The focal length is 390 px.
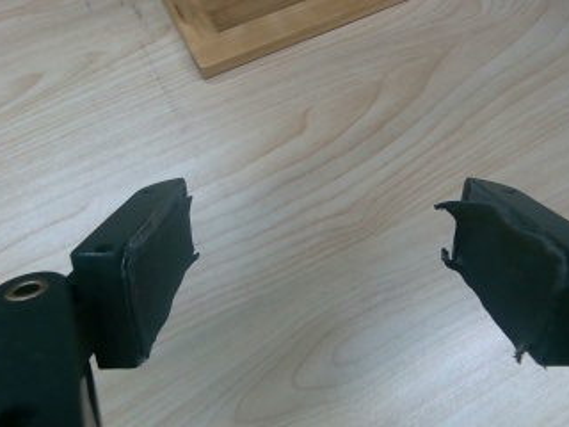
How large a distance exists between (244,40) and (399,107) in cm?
10.2

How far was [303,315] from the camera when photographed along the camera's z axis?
0.19 meters

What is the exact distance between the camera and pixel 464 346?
0.18 m

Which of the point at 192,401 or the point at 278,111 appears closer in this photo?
the point at 192,401

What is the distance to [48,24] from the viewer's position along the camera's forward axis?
0.25 m

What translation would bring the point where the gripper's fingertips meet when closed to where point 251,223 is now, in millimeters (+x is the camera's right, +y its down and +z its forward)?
(-26, 10, 98)

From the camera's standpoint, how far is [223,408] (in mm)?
176

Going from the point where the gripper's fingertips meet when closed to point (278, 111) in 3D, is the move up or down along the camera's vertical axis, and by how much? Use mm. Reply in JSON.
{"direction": "up", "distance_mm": 56}

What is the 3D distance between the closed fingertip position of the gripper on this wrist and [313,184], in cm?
10.6

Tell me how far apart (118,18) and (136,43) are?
0.080 feet

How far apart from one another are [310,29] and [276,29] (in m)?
0.02

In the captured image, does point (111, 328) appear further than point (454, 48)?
No

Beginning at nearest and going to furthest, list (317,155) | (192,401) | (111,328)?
1. (111,328)
2. (192,401)
3. (317,155)

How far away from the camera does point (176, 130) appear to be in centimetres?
22.4

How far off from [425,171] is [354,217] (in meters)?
0.05

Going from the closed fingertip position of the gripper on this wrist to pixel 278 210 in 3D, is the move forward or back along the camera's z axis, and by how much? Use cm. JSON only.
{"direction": "forward", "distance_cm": 10.1}

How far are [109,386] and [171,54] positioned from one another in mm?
190

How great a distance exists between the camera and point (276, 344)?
0.19 metres

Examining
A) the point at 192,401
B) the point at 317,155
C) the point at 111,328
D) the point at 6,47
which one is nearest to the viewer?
the point at 111,328

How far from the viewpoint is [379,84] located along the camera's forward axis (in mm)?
235

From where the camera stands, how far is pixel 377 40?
0.25 m

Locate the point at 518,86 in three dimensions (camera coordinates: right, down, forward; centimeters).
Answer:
(14.7, -8.0, 23.5)

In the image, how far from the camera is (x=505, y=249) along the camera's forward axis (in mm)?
84

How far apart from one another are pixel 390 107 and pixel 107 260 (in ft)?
0.65

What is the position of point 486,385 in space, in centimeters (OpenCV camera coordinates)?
(9.6, 8.2, 17.9)

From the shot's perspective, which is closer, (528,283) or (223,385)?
(528,283)

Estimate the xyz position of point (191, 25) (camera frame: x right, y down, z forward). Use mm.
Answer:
(-57, -115, 237)
